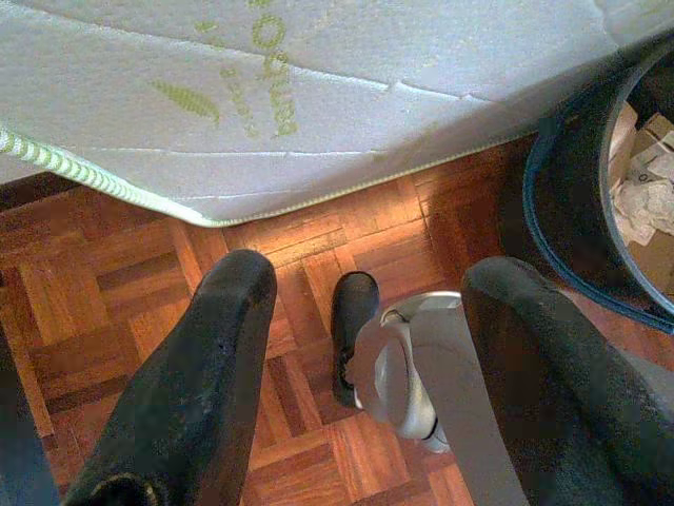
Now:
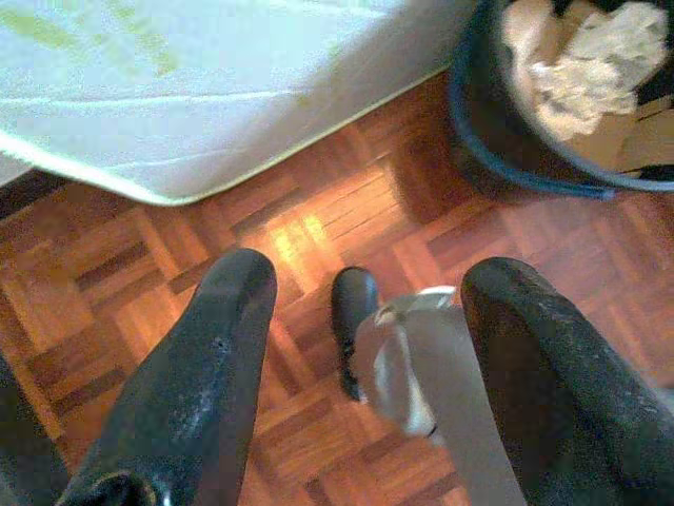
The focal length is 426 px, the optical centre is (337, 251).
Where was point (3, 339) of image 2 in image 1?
[10, 324]
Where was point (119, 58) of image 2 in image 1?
[249, 125]
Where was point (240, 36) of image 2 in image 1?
[362, 113]
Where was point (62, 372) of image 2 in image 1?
[66, 368]
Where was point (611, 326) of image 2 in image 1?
hidden
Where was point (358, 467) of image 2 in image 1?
out of view
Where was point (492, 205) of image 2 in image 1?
hidden
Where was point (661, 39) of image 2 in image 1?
out of view
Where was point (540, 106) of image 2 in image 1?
hidden
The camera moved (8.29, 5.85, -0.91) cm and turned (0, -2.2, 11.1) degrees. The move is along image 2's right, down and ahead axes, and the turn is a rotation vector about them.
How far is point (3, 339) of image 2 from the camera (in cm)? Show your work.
Match in image 1: (10, 324)
Lens distortion: small
Corrected for the turn = (10, 324) rotated by (0, 2.2, -11.1) degrees = (55, 380)
Disparity in x = 55 - 3 = 52 px
Pixels from centre = 55 - 337 = -282 px
Depth = (focal length × move right - pixels from centre × move ahead) / disparity = (426 × 8.29 - (-282) × (-0.91)) / 52 = (3531.54 - 256.62) / 52 = 3274.92 / 52 = 63.0 cm
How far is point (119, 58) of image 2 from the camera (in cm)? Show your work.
Match in image 1: (249, 125)
Lens distortion: small
Corrected for the turn = (249, 125) rotated by (0, 2.2, -11.1) degrees = (243, 144)
Disparity in x = 243 - 119 = 124 px
Pixels from centre = 243 - 337 = -94 px
Depth = (focal length × move right - pixels from centre × move ahead) / disparity = (426 × 8.29 - (-94) × (-0.91)) / 124 = (3531.54 - 85.54) / 124 = 3446 / 124 = 27.8 cm
